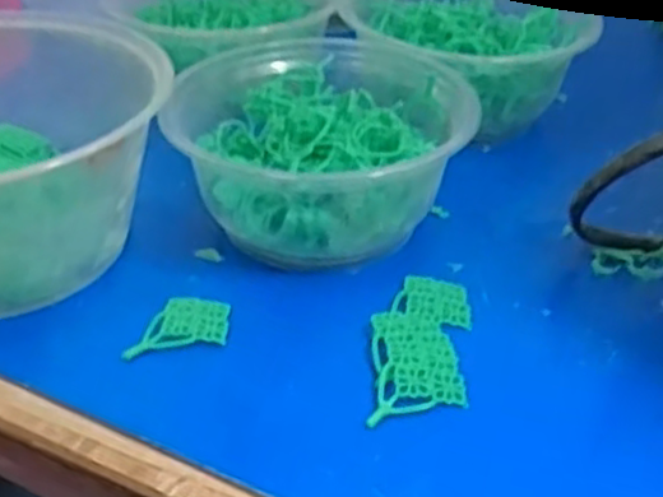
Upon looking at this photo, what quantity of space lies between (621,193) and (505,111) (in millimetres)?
70

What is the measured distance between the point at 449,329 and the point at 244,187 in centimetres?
10.2

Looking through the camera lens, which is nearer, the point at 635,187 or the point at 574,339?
the point at 574,339

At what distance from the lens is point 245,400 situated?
321 mm

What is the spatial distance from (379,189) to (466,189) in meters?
0.083

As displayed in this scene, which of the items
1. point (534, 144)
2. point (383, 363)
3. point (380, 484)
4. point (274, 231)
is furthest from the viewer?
point (534, 144)

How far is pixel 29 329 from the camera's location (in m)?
0.356

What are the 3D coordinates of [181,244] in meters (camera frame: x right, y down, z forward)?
(-0.066, -0.002, 0.400)

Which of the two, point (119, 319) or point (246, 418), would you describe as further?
point (119, 319)

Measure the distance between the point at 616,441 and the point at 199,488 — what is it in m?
0.142

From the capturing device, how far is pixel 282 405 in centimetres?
31.9

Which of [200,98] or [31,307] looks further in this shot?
[200,98]

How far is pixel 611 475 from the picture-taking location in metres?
0.299

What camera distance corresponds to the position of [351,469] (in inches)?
11.69

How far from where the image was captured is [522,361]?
0.341 meters

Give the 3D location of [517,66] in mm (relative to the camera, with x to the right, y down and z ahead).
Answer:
(91, -89, 447)

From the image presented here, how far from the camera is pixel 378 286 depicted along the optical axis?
373 millimetres

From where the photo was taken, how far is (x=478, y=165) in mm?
461

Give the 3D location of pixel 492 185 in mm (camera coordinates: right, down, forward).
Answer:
(79, -31, 446)

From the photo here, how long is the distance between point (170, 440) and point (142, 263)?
0.107m

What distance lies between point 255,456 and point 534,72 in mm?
253

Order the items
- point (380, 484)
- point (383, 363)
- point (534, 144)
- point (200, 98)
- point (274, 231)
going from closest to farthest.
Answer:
1. point (380, 484)
2. point (383, 363)
3. point (274, 231)
4. point (200, 98)
5. point (534, 144)

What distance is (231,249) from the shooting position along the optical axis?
393 millimetres
